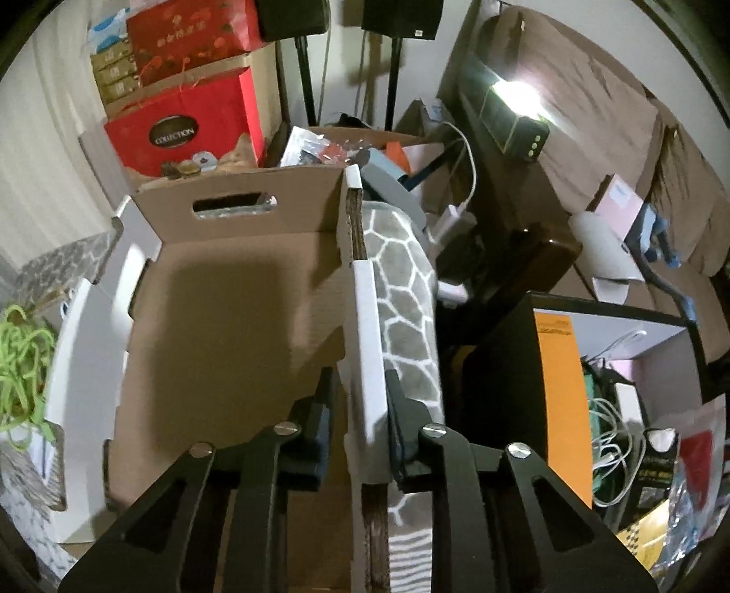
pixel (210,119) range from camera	15.1 in
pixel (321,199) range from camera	7.4 in
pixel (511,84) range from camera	12.0 in
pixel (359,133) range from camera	21.4 in
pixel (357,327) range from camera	4.2 in
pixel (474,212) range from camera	15.9 in
